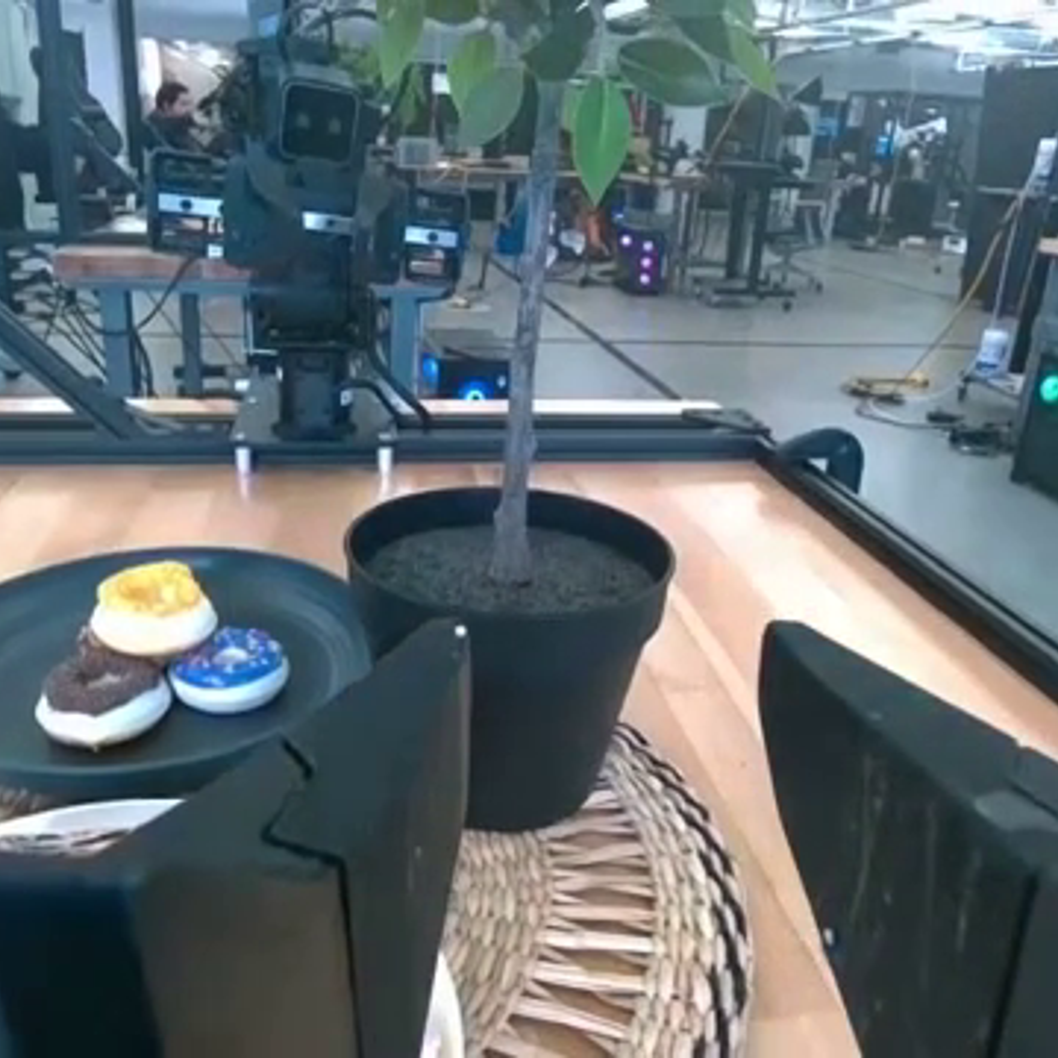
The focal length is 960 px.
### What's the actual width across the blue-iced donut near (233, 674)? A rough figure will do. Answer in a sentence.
I'd estimate 0.04m.

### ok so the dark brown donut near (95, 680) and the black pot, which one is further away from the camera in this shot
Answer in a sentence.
That's the dark brown donut.

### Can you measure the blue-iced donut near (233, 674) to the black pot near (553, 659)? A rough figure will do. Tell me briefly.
0.16m or so.

